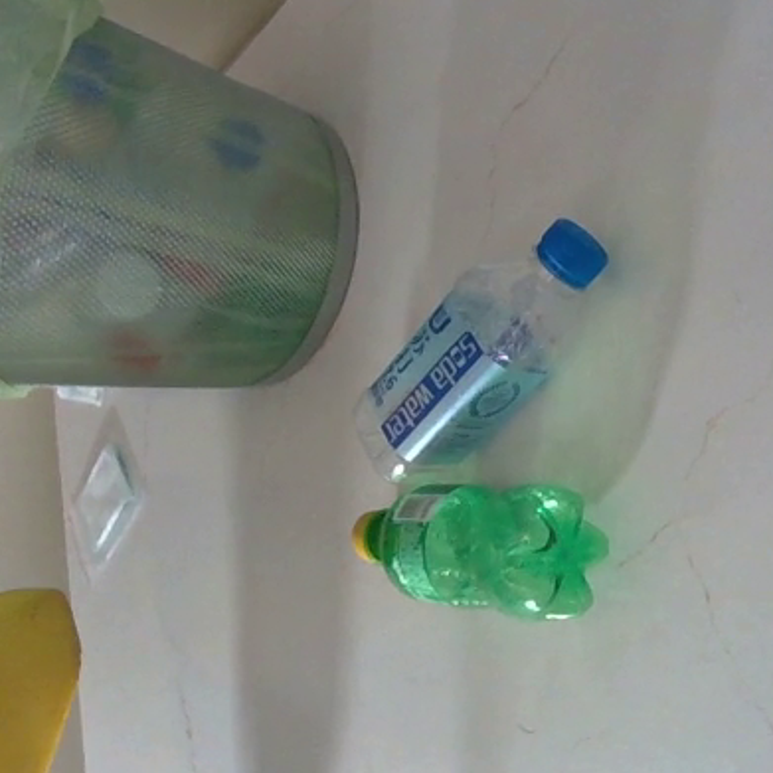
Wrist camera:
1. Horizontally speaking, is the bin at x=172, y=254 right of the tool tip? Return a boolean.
false
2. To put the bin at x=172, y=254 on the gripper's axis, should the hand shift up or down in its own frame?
down
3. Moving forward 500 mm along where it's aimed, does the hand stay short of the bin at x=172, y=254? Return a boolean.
false
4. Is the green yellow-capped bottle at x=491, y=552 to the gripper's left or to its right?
right
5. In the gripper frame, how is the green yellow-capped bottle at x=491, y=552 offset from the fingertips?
right 17 mm / down 165 mm / forward 204 mm
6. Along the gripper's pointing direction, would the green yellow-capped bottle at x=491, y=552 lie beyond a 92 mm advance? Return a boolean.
true
